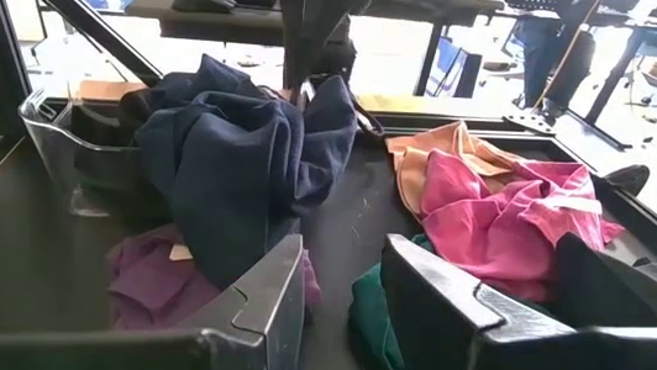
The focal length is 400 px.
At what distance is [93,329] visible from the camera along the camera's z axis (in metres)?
0.273

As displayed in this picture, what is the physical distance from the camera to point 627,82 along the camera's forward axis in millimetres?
3309

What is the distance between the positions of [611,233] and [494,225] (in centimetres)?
17.8

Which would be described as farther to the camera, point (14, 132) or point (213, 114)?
point (14, 132)

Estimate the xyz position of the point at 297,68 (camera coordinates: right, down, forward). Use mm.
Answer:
(-22, -82, 280)

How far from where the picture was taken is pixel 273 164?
270 mm

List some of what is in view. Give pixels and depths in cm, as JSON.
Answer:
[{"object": "purple towel", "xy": [148, 273], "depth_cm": 28.6}]

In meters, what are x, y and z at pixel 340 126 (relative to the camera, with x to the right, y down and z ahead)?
(0.010, -0.051, 0.349)

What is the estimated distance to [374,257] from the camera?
0.376 meters

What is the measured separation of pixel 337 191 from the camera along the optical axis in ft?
1.487

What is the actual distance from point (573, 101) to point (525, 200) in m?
3.336

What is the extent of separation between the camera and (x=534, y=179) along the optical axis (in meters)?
0.423

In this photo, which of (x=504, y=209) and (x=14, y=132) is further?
(x=14, y=132)

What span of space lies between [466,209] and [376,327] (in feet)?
0.501

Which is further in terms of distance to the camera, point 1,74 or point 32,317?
point 1,74

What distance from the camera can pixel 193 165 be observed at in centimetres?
27.6

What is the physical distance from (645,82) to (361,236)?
13.573 feet

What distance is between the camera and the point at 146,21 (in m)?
0.776
